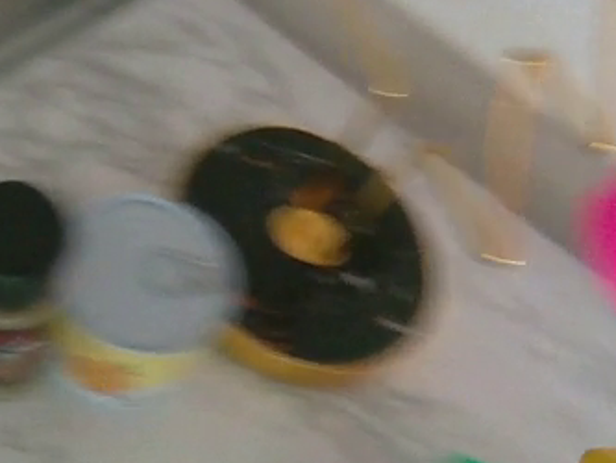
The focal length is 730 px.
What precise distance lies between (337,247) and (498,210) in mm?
153

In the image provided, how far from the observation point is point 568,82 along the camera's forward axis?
0.468m

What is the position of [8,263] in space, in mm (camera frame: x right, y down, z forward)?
(-95, 10, 218)

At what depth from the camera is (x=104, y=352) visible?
0.273 meters

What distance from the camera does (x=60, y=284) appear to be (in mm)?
260

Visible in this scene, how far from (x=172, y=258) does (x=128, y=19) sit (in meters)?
0.226

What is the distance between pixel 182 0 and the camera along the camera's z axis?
48.8cm

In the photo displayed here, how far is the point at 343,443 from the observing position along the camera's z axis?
0.353 metres

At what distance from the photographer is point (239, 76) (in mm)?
469

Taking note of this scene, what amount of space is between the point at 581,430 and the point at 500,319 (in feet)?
0.241

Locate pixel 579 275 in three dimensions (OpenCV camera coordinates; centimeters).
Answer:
(17.3, 2.9, 49.7)

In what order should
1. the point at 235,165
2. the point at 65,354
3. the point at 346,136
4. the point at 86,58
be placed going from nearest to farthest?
the point at 65,354 < the point at 235,165 < the point at 86,58 < the point at 346,136

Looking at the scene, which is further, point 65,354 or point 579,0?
point 579,0

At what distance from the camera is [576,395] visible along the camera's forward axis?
43.5 centimetres

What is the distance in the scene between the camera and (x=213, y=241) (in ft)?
1.016

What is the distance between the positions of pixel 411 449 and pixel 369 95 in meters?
0.249

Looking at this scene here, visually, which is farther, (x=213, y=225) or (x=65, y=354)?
(x=213, y=225)

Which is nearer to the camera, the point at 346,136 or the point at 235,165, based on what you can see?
the point at 235,165

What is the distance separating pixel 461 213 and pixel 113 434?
0.892ft

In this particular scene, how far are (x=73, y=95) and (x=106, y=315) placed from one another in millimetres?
182

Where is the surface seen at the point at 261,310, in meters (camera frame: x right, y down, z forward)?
(-0.023, 0.038, 0.351)

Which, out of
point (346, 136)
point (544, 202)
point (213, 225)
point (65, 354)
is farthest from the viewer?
point (544, 202)

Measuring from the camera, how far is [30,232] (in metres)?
0.225
